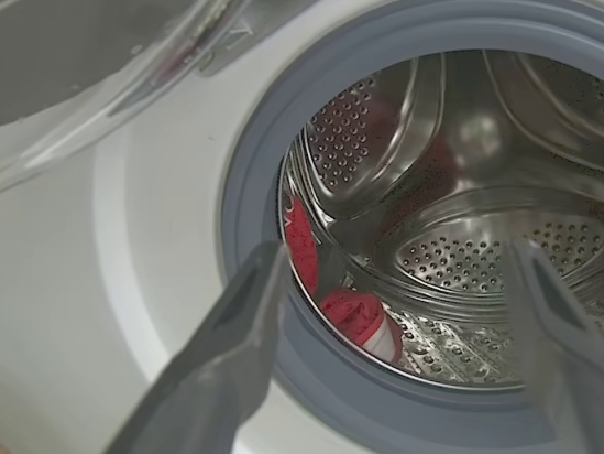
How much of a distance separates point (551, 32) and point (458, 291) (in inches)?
21.69

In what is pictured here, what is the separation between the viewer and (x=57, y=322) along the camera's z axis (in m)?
0.444

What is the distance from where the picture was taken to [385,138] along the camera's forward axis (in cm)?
72.8

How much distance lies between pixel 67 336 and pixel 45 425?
4.24 inches

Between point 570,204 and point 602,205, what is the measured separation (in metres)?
0.042

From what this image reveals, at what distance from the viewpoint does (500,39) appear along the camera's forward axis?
0.916 ft

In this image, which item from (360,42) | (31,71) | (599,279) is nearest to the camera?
(31,71)

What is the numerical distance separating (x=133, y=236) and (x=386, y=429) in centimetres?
23.4

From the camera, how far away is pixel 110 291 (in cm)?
41.6

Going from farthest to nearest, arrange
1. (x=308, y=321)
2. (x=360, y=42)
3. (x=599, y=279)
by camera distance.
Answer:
1. (x=599, y=279)
2. (x=308, y=321)
3. (x=360, y=42)

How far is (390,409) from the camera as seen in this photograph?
429 millimetres

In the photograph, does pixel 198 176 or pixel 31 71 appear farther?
pixel 198 176

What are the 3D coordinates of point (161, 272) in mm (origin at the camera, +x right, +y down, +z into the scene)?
(-100, 33, 417)

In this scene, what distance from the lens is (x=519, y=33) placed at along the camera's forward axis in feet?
0.898

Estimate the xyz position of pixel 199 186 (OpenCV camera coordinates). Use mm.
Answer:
(-67, -27, 381)

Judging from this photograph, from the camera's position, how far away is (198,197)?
384mm

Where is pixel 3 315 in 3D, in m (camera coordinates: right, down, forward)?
(-0.227, 0.068, 0.460)

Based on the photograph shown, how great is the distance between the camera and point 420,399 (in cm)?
44.6

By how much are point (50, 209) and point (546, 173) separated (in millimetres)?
557

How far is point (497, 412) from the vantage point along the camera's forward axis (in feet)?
1.362

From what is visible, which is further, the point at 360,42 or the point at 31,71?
the point at 360,42

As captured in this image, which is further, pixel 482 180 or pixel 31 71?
pixel 482 180

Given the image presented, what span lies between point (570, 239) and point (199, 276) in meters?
0.522
